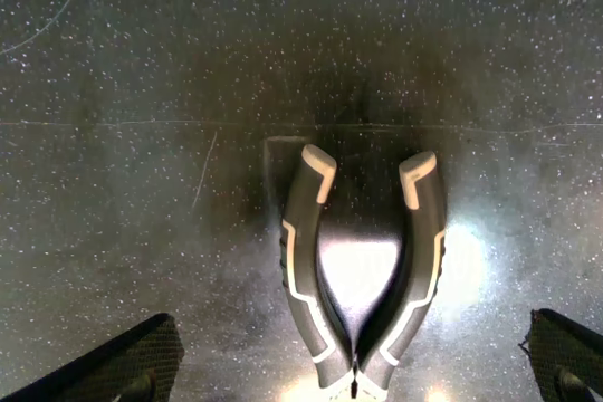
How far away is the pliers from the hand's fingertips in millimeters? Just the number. 47
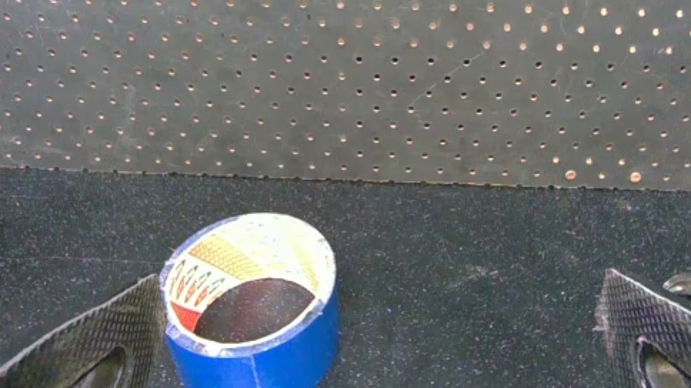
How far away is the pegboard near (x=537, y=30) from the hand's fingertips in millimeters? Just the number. 265
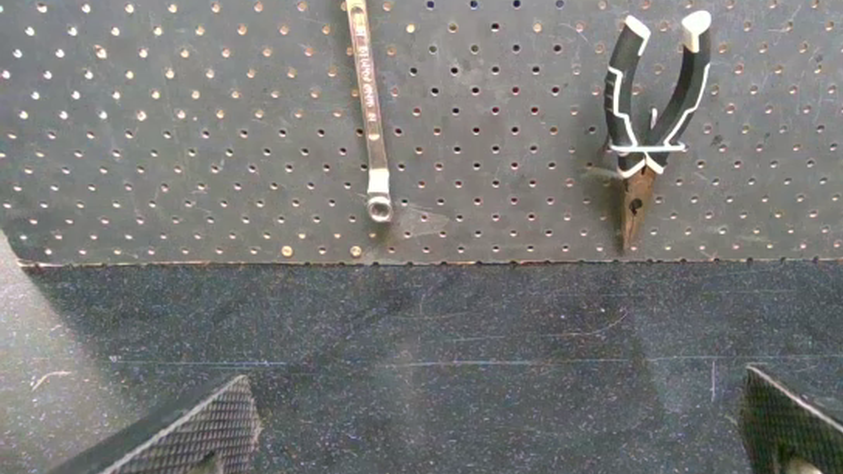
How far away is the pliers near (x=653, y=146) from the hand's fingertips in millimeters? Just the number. 244
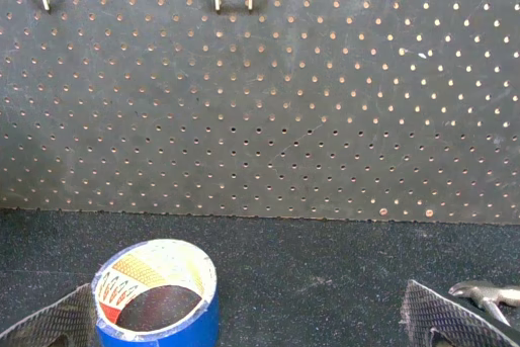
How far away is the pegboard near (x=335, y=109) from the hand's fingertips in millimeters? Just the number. 258
